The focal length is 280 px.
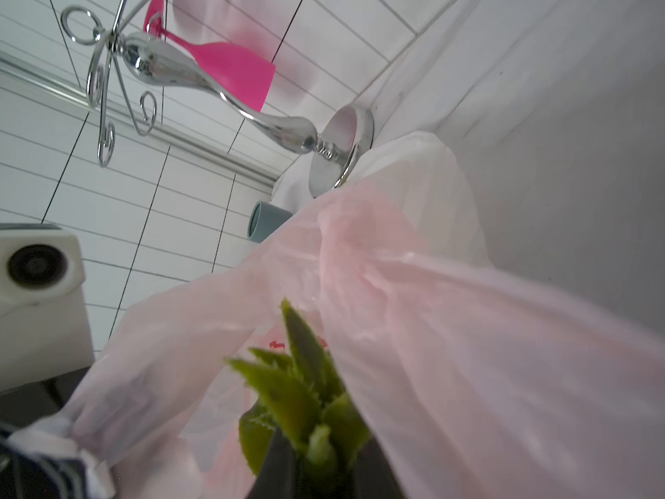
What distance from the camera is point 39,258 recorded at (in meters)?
0.138

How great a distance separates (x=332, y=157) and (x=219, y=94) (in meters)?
0.172

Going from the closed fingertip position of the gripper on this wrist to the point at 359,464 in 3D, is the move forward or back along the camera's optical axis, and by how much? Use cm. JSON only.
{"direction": "back", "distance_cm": 3.2}

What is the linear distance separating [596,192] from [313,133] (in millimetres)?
329

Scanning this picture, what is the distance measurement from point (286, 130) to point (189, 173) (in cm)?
45.2

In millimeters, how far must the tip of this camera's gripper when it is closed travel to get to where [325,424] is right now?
20

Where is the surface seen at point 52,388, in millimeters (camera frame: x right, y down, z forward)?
(-138, 64, 134)

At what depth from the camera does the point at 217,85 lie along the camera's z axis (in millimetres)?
354

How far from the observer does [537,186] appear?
0.626ft

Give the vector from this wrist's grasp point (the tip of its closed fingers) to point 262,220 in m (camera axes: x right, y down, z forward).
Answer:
(-0.130, -0.102, 0.426)

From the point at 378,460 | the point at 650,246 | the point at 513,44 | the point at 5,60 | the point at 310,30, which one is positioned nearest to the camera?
the point at 378,460

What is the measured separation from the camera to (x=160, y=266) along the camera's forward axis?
64.7 centimetres

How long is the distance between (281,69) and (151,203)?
43.4 cm

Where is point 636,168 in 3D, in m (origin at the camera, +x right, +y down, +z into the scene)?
(0.160, -0.040, 0.151)

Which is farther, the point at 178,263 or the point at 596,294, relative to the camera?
the point at 178,263

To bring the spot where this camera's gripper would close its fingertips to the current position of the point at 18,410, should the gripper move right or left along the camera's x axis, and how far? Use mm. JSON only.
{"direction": "left", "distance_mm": 135}

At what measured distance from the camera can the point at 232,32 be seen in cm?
42.6

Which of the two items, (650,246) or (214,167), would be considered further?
(214,167)

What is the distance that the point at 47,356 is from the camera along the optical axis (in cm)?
14.0

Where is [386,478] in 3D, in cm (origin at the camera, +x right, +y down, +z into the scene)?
(1.2, 4.7, 6.2)

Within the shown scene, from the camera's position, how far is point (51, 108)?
0.585 metres

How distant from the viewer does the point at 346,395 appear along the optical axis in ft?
0.278

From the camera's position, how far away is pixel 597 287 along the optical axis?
0.151 m

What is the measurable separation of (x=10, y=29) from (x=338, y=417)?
812 millimetres

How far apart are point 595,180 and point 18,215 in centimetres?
85.0

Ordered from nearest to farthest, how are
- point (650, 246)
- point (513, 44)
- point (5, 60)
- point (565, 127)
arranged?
point (650, 246) < point (565, 127) < point (513, 44) < point (5, 60)

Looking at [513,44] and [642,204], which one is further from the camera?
[513,44]
